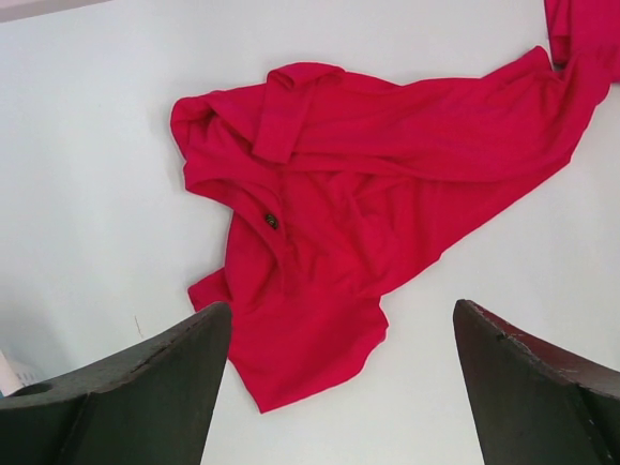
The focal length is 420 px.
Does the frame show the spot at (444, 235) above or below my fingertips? The spot at (444, 235) appears above the fingertips in the frame.
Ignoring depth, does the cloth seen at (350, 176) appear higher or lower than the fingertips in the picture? In the picture, the cloth seen at (350, 176) appears higher than the fingertips.
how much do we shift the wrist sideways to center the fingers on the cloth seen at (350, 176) Maybe 8 mm right.
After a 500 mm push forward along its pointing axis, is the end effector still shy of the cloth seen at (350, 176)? no
